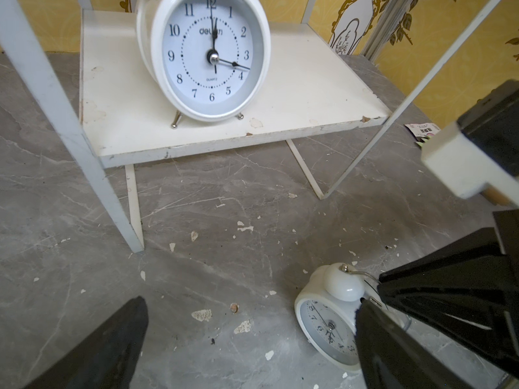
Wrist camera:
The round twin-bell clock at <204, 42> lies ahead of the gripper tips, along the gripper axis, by 9.1 cm.
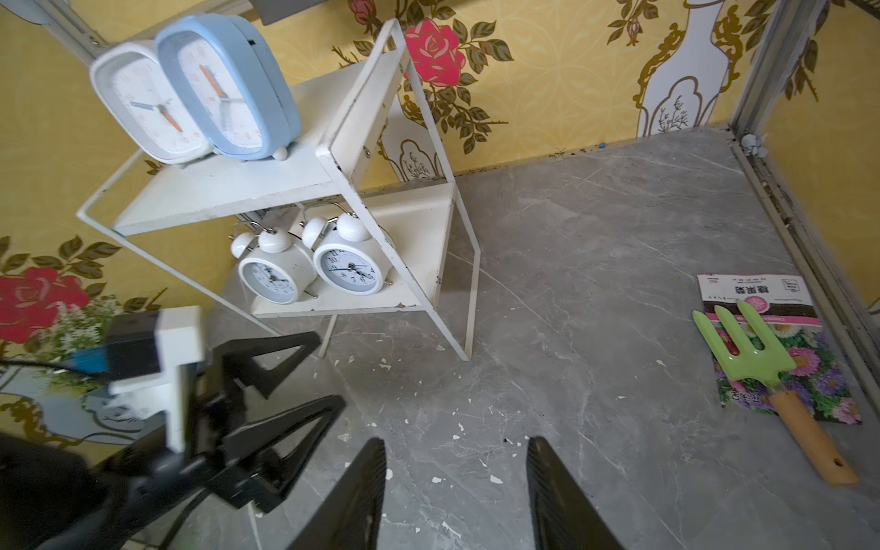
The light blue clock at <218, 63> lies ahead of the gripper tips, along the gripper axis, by 21.6 cm.
